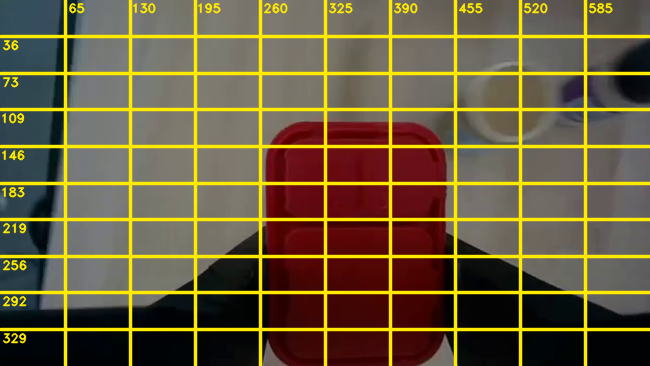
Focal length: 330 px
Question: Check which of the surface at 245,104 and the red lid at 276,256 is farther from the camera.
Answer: I think the surface at 245,104.

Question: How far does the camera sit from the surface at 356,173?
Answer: Its depth is about 8.4 cm.

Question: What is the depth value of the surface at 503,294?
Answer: It's about 6.6 cm away.

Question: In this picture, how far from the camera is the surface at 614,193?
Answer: Somewhere near 31.3 cm.

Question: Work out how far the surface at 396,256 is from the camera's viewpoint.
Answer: About 8.5 cm from the camera.

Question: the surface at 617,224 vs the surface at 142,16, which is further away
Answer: The surface at 142,16, I'd say.

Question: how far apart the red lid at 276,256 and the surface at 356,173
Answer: Close to 3.0 cm.

